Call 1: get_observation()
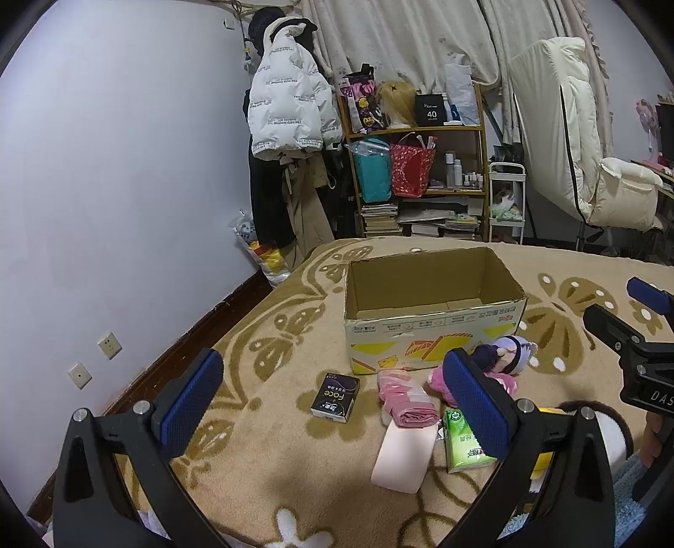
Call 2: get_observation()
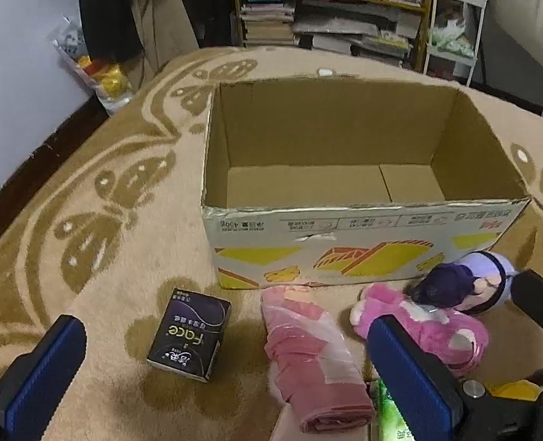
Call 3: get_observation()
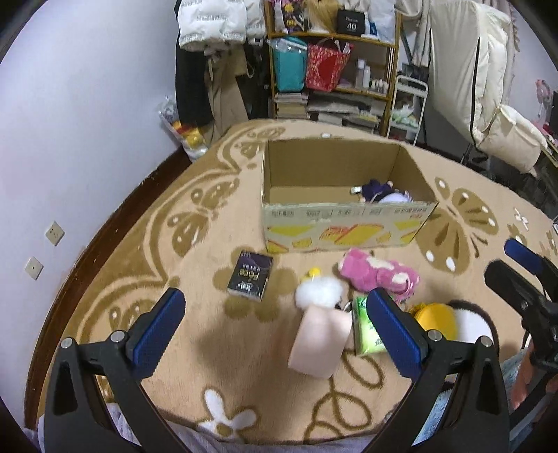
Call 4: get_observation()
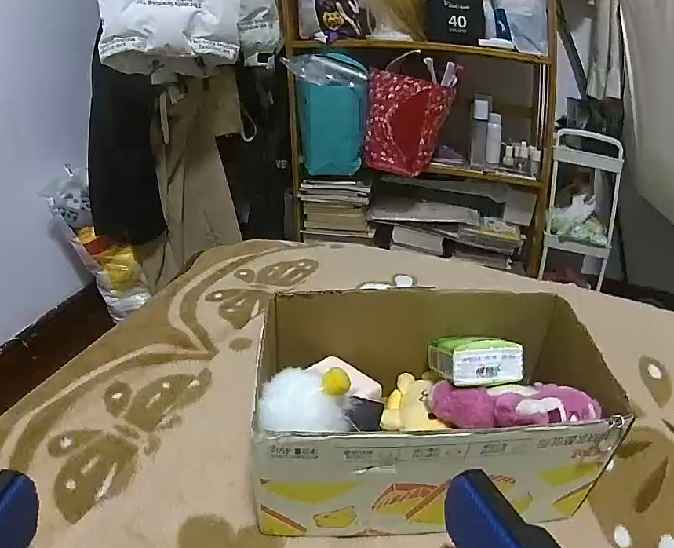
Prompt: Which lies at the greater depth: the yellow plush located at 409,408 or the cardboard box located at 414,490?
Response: The yellow plush.

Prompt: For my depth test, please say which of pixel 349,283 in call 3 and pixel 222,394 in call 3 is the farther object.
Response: Pixel 349,283 in call 3.

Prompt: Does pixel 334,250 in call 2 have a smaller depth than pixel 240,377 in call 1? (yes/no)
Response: Yes.

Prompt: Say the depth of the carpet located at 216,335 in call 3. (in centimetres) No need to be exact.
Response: 24 centimetres.

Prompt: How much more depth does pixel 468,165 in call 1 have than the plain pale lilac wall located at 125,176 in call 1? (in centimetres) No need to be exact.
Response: 44 centimetres.

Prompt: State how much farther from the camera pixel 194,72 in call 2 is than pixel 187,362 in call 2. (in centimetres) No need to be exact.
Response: 33 centimetres.

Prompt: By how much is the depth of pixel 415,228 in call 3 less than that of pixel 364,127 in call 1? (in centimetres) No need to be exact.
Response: 84 centimetres.

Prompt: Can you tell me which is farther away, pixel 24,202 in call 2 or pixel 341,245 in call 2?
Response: Pixel 24,202 in call 2.

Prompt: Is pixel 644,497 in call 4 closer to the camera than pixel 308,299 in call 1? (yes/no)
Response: Yes.

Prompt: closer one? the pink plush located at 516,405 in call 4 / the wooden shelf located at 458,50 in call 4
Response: The pink plush.

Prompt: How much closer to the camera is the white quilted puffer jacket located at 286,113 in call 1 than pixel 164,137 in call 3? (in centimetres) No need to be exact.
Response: 23 centimetres.

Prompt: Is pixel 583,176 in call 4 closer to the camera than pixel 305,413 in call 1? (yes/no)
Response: No.

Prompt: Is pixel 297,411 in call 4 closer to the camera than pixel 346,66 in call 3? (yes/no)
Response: Yes.

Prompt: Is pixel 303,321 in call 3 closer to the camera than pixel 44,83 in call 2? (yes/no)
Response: Yes.

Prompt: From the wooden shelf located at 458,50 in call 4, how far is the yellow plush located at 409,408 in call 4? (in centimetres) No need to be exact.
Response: 102 centimetres.

